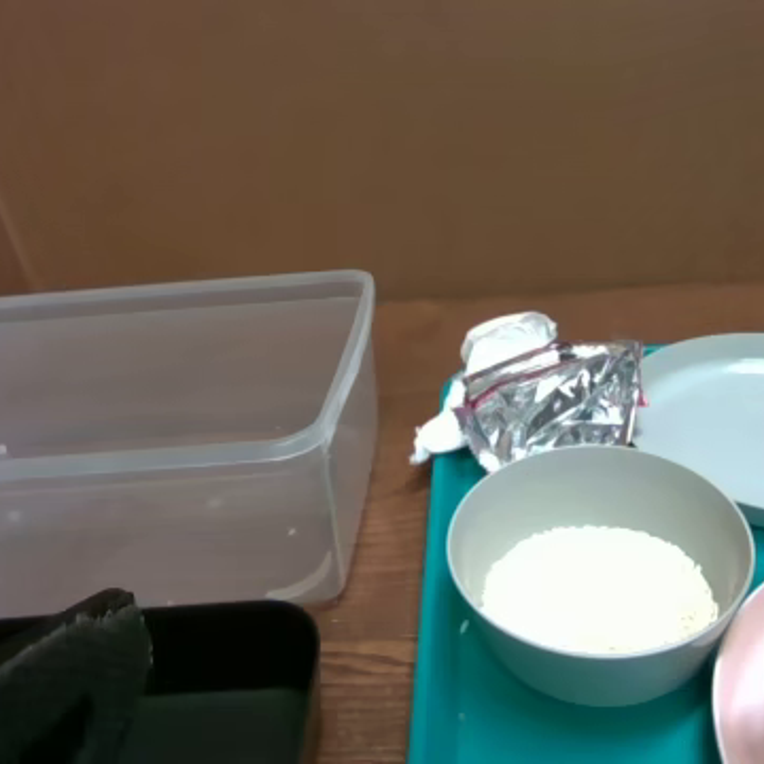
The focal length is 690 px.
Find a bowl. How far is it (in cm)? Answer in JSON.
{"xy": [601, 571], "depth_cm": 30.5}
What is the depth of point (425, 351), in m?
0.54
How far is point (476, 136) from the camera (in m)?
0.56
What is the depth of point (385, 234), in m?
0.61
